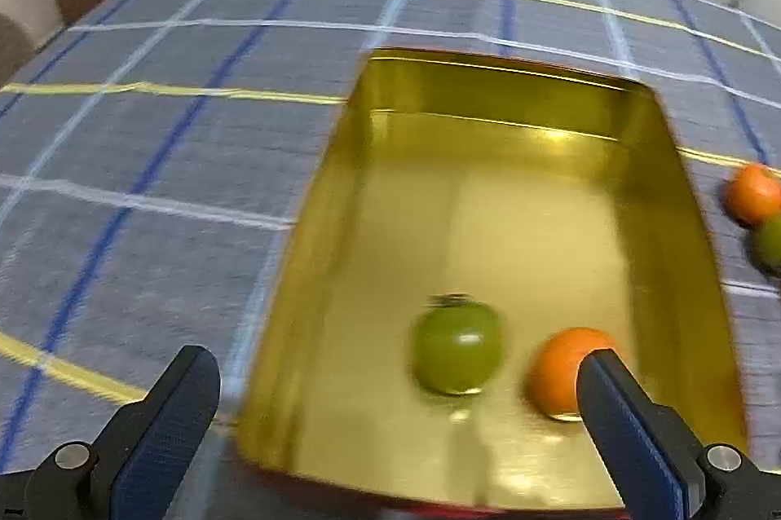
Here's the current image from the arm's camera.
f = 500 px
| the green tomato near column 459, row 332 width across | 3.4 centimetres |
| real distance the orange fruit near column 549, row 384 to the green tomato near column 459, row 332 | 4.0 centimetres |
| the orange fruit near column 549, row 384 distance from viewpoint | 17.4 centimetres |
| the green tomato near column 459, row 332 observed depth | 18.1 centimetres |
